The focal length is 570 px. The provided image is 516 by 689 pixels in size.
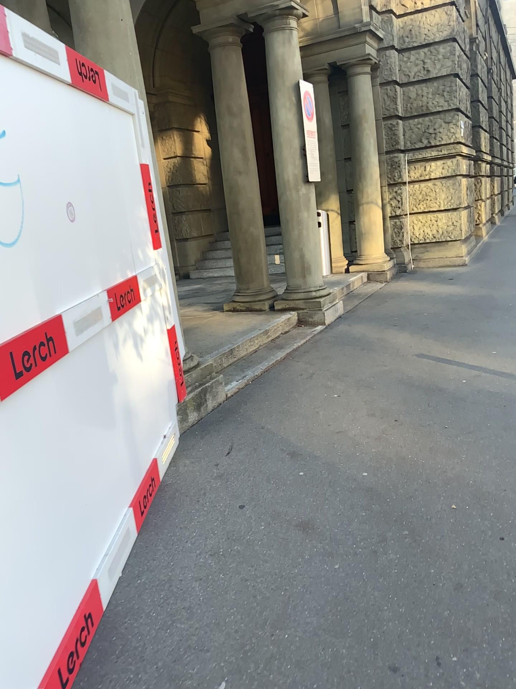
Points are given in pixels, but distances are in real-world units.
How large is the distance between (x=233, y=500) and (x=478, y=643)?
1.32m

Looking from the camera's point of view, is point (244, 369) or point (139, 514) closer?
point (139, 514)

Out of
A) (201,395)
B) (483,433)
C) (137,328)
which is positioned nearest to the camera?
(137,328)

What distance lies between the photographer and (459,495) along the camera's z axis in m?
2.68

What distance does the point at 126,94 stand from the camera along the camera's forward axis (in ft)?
10.5

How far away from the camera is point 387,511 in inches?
103

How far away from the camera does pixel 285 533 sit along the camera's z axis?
2.54 metres

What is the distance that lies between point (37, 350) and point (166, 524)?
4.02ft

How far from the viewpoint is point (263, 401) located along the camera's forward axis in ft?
13.7

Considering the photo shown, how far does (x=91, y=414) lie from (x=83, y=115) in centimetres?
129

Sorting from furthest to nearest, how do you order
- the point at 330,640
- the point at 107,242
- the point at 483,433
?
the point at 483,433, the point at 107,242, the point at 330,640

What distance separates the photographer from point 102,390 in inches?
96.5

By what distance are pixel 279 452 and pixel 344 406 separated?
77 centimetres

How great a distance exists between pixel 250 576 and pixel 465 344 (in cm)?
332

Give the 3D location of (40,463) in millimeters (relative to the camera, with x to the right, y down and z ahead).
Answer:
(-693, 403, 1830)

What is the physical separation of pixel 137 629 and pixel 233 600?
36cm

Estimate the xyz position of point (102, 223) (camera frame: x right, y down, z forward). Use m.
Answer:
(-0.71, -0.52, 2.62)

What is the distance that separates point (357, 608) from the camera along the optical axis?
204 cm

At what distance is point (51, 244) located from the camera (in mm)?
2047

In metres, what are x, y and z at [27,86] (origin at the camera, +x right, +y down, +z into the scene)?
(-0.78, -0.85, 1.95)

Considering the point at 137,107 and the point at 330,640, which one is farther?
the point at 137,107

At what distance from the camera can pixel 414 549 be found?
2.33 m

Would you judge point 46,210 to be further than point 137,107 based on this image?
No
